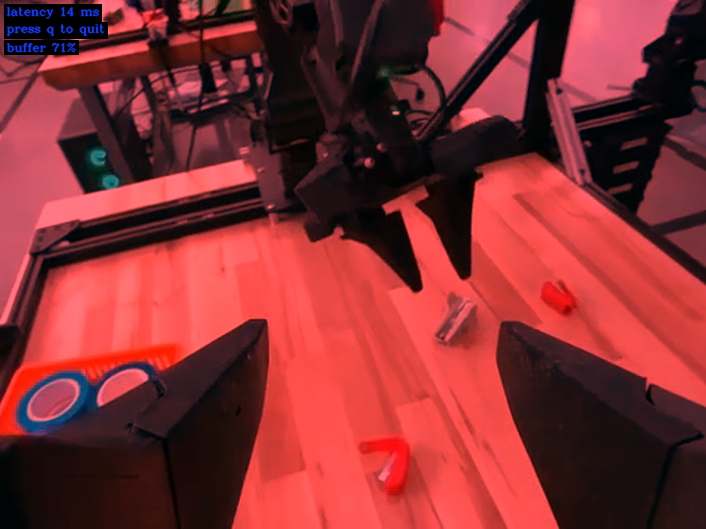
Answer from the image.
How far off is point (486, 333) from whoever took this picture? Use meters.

~0.489 m.

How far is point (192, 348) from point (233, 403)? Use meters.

~0.456 m.

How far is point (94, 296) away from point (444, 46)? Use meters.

~3.316 m.

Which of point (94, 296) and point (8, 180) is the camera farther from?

Point (8, 180).

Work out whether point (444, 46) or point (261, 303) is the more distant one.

Point (444, 46).

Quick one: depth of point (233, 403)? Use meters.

~0.081 m.

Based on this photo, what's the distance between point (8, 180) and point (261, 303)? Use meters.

~2.940 m.

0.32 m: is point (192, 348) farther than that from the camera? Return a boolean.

True

